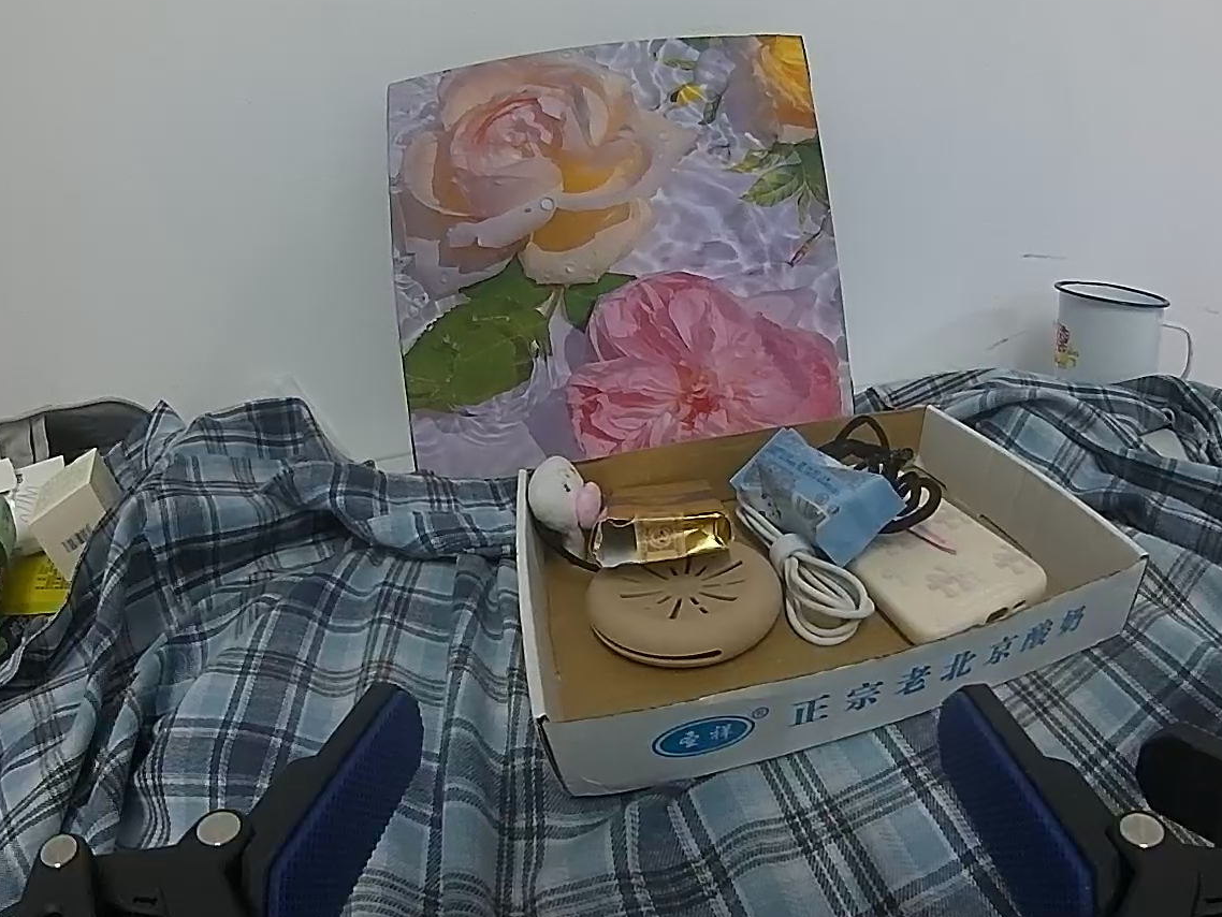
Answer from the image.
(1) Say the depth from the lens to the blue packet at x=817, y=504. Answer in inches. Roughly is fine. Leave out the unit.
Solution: 11
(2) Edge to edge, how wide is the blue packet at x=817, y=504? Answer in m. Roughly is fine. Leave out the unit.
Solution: 0.04
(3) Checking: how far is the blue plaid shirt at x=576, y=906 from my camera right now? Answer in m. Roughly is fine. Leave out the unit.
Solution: 0.16
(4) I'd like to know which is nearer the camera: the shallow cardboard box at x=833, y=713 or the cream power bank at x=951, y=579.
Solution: shallow cardboard box
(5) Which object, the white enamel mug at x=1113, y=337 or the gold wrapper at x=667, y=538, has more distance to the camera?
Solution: white enamel mug
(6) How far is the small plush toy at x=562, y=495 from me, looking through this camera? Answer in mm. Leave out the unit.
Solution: 300
